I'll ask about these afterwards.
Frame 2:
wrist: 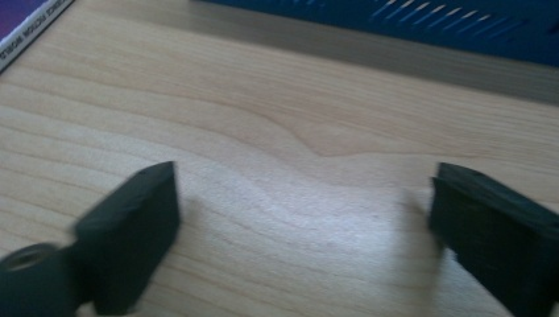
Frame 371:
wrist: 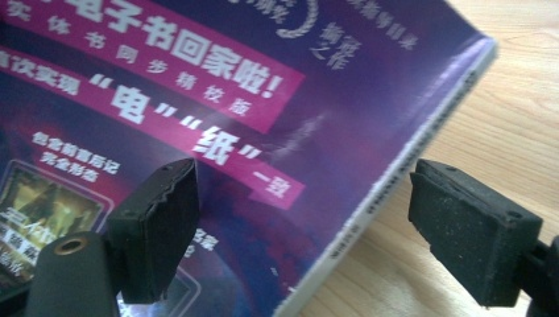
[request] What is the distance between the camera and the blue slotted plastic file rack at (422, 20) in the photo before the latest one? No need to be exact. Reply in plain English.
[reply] 127 millimeters or so.
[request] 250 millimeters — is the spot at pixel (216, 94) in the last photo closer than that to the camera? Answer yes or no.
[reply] Yes.
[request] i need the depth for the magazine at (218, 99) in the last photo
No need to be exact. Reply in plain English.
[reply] It's 113 millimeters away.
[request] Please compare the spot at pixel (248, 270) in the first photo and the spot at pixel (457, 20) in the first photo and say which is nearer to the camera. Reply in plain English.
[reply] The spot at pixel (248, 270) in the first photo is in front.
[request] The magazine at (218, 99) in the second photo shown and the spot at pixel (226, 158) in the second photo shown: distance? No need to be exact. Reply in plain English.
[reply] Just about 24 millimeters.
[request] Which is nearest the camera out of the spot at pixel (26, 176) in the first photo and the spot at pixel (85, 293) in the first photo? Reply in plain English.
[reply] I'd say the spot at pixel (85, 293) in the first photo.
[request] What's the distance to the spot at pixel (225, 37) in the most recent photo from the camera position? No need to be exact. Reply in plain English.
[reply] 110 millimeters or so.
